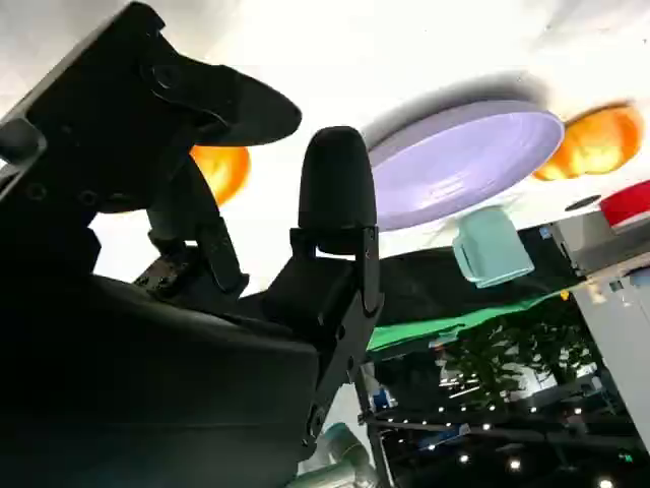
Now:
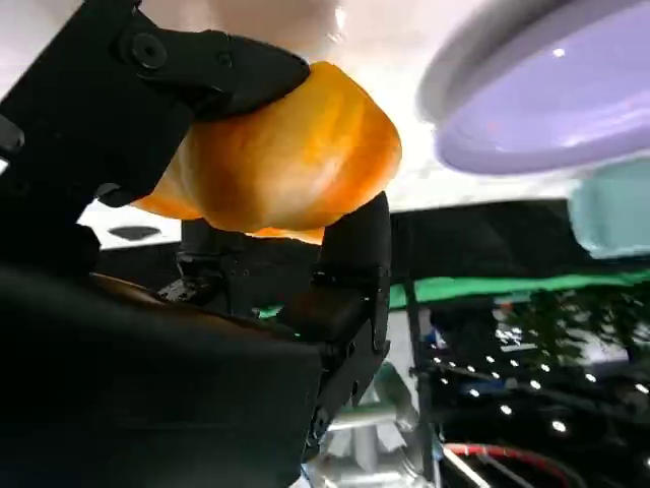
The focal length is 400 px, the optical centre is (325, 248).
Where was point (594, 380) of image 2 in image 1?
[536, 411]
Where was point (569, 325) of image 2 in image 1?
[502, 360]
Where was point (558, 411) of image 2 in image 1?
[510, 449]
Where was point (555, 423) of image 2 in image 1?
[511, 463]
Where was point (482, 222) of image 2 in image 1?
[401, 273]
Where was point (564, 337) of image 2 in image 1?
[500, 372]
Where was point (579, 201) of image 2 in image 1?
[459, 246]
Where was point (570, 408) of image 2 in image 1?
[521, 443]
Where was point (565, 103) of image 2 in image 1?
[421, 182]
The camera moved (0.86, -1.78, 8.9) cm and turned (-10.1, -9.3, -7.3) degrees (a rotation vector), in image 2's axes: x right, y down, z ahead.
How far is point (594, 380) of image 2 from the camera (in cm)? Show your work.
Same point in image 1: (536, 411)
Lens distortion: small
Corrected for the turn = (536, 411) rotated by (10.1, 9.3, 7.3) degrees = (590, 375)
Shift in y = 375 - 380 = -5 px, too small to triangulate
Estimated depth: about 390.8 cm
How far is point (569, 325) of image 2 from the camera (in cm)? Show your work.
Same point in image 1: (502, 360)
Lens distortion: small
Corrected for the turn = (502, 360) rotated by (10.1, 9.3, 7.3) degrees = (565, 320)
Shift in y = 320 - 325 = -5 px, too small to triangulate
Estimated depth: about 371.1 cm
